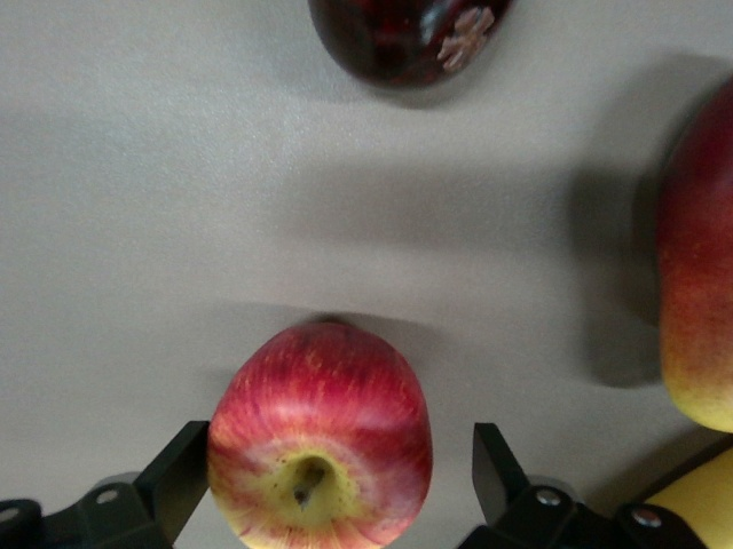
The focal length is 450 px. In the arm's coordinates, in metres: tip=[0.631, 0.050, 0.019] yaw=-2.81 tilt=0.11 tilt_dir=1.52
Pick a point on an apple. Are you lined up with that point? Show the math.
Apple: at (318, 451)
Going straight down, the gripper lands at: (342, 447)
Offset right in the image ≈ -0.002 m
Offset up in the image ≈ 0.023 m
Image right, in the arm's axes = (cos(yaw), sin(yaw)) = (cos(-2.81), sin(-2.81)) = (-0.946, -0.326)
Image up, in the arm's axes = (-sin(yaw), cos(yaw)) = (0.326, -0.946)
Move = offset right · image right + offset up · image up = -0.002 · (-0.946, -0.326) + 0.023 · (0.326, -0.946) = (0.009, -0.021) m
Goal = tip + move = (0.631, 0.050) + (0.009, -0.021) = (0.640, 0.029) m
Length of the move = √(0.009² + (-0.021)²) = 0.023 m
Lined up (within 0.02 m)? 0.023 ≥ 0.02, so no
